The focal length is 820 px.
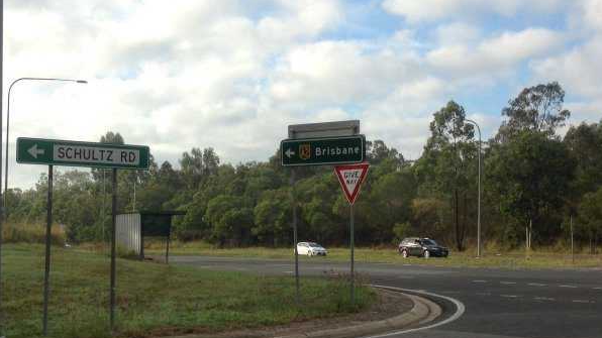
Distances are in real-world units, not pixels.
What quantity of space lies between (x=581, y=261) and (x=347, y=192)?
2976 cm

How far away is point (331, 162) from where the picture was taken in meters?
15.1

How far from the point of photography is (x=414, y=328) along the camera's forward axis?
1369 centimetres

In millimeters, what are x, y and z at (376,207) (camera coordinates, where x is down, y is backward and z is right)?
(3577, -76829, 6999)

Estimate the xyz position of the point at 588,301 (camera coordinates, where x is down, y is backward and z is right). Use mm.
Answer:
(2969, -18569, 6444)

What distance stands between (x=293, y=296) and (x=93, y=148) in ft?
23.0

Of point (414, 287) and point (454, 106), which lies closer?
point (414, 287)

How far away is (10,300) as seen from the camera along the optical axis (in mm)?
16235

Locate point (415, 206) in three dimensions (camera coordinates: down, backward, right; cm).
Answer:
(341, -7525, 1044)

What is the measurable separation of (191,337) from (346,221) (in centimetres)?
6699

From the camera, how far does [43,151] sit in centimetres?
1141

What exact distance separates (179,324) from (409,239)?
4462cm

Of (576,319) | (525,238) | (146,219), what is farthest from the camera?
(525,238)

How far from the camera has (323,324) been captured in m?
13.6

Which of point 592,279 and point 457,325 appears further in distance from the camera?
point 592,279

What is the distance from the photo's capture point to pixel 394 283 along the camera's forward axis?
84.0 feet

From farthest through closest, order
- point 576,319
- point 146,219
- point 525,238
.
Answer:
point 525,238
point 146,219
point 576,319

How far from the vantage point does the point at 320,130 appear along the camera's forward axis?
15480mm

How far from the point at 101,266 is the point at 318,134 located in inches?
430

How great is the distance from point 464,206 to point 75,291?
53.7 metres

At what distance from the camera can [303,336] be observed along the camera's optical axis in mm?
12336

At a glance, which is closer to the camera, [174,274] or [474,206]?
[174,274]

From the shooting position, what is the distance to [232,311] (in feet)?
48.5
